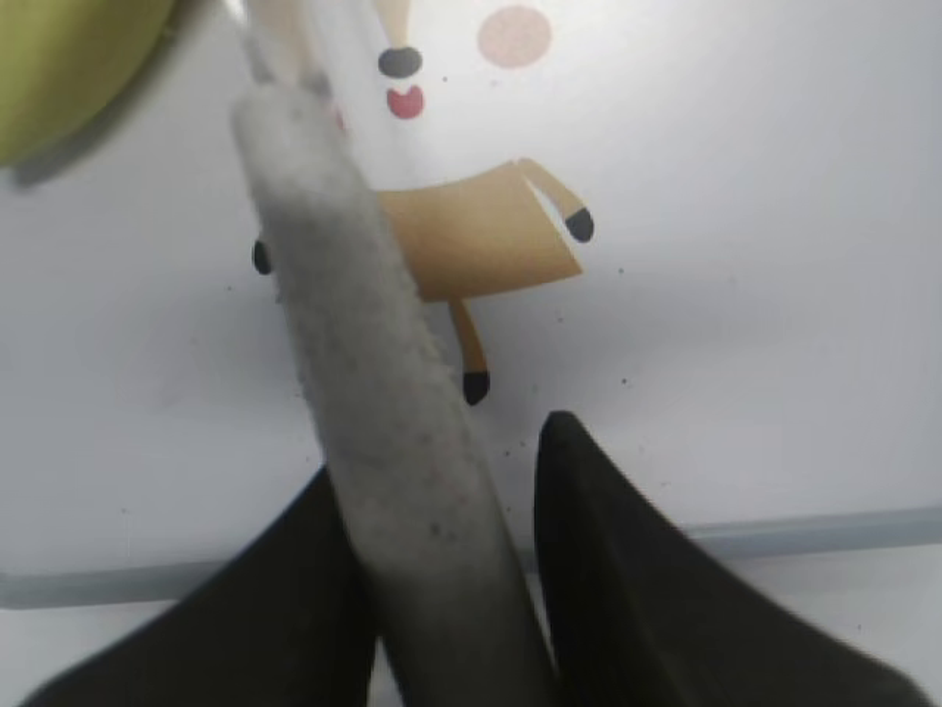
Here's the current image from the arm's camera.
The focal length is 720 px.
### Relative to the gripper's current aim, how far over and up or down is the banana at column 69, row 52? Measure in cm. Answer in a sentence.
Translate 6.3 cm to the left and 6.5 cm up.

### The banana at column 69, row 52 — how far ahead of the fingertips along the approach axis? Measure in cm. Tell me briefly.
2.7 cm from the fingertips.

